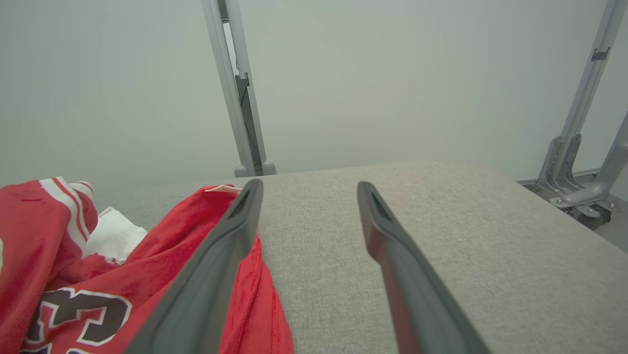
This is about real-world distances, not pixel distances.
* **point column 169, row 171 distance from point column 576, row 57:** 120.8 centimeters
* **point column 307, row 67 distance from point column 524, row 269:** 58.9 centimeters
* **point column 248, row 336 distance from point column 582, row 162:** 114.3 centimeters
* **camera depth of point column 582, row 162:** 76.9 centimeters
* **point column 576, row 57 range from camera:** 62.1 centimeters
